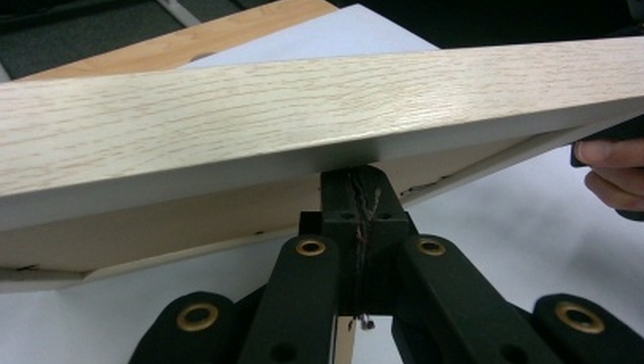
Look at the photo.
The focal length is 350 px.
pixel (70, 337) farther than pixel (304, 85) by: 11.4 cm.
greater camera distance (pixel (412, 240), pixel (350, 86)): Pixel (350, 86).
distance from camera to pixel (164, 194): 9.5 cm.
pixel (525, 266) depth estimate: 27.2 cm.
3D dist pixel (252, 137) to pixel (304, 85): 2.0 cm.
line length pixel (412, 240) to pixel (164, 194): 6.7 cm.
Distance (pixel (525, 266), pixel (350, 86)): 24.7 cm.
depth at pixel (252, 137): 9.1 cm.
